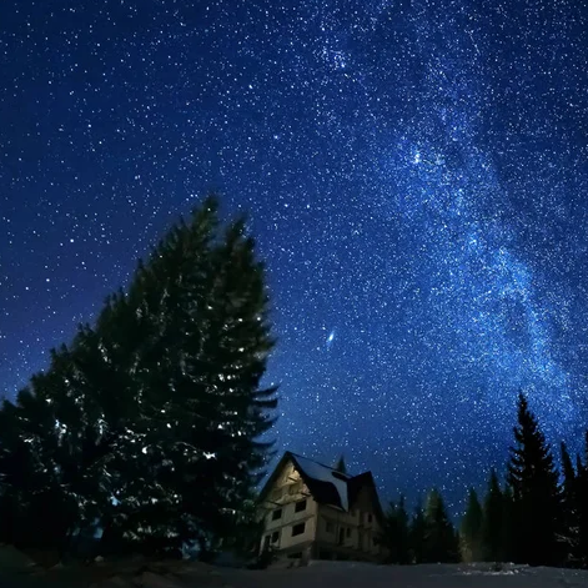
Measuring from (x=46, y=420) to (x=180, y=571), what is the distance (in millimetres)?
5087

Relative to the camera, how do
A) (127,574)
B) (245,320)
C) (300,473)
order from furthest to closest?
(300,473)
(245,320)
(127,574)

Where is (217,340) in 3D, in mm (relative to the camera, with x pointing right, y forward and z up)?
(-2238, 16687, -1374)

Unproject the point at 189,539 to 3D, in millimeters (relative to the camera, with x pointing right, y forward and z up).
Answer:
(-2753, 15092, -6497)

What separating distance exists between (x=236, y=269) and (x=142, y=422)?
21.4 ft

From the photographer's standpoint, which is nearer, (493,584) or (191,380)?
(493,584)

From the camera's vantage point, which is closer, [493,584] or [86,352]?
[493,584]

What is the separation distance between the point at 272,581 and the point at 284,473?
3722 centimetres

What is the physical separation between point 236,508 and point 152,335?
208 inches

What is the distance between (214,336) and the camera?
16688 mm

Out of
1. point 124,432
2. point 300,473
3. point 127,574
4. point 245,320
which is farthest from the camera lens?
point 300,473

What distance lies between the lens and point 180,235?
18.5m

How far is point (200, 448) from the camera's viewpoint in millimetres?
15390

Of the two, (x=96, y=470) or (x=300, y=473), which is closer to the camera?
(x=96, y=470)

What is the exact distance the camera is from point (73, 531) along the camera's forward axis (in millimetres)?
13644

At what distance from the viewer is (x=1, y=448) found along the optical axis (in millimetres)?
14414

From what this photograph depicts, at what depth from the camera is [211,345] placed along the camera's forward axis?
1645cm

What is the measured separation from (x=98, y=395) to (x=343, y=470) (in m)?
60.3

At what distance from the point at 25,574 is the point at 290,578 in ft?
18.9

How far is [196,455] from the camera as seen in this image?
14.9 m

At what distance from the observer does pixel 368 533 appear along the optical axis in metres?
48.7

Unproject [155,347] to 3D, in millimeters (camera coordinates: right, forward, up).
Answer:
(-3863, 15875, -1509)

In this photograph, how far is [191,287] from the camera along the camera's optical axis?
1702cm
